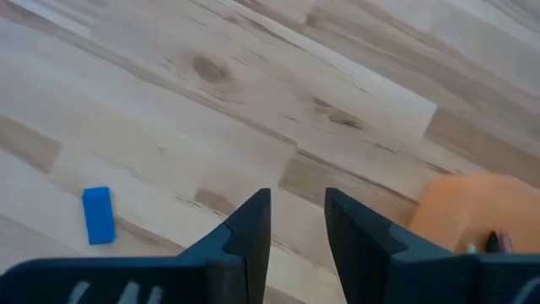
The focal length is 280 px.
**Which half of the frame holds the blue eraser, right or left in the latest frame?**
left

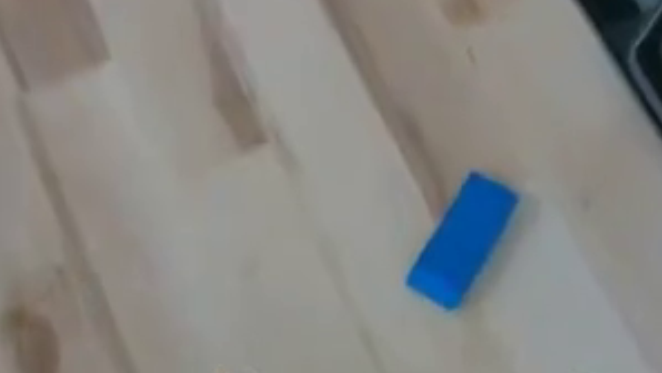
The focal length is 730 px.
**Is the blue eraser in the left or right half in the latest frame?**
right

